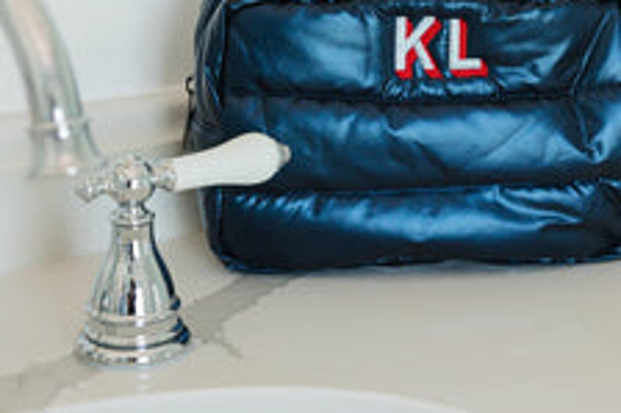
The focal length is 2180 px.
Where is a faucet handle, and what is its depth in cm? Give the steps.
Location: (134, 250)
Opposite edges: (95, 361), (239, 137)
Span in the image = √((239 - 95)² + (361 - 137)²) = 266 px
Actual span ≈ 12.6 cm
Distance = focal length · actual span / span in the image = 2180 · 12.6 / 266 = 103.3 cm
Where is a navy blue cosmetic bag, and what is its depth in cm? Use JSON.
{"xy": [425, 106], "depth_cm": 110.5}
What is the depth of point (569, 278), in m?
1.132
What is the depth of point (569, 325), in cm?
107.2
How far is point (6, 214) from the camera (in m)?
1.126
